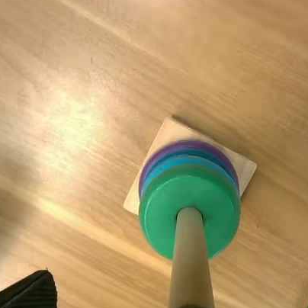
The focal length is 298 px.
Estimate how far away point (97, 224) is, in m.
0.272
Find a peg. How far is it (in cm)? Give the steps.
Location: (192, 276)
Endpoints: (171, 276), (210, 276)
Apparent span = 210 - 171 = 39 px
Real span: about 1.3 cm
Depth = focal length * real span / apparent span = 298 * 1.3 / 39 = 9.9 cm
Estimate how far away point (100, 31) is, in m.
0.234
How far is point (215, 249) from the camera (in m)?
0.171
